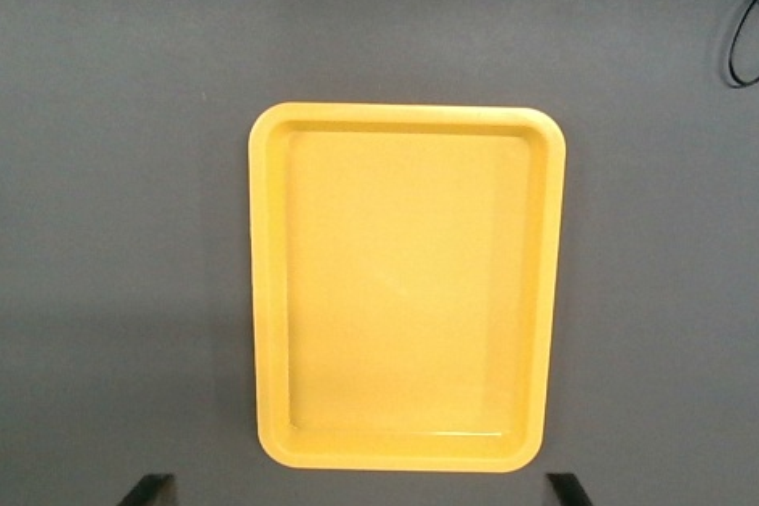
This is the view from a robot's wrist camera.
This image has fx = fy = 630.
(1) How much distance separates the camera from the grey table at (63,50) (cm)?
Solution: Estimated at 53.4 centimeters.
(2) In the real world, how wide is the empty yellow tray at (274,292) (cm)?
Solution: Around 26.5 centimeters, I'd say.
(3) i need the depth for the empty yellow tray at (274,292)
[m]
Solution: 0.557 meters from the camera.
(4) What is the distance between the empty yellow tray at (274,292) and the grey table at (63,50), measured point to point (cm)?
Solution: roughly 27.6 centimeters
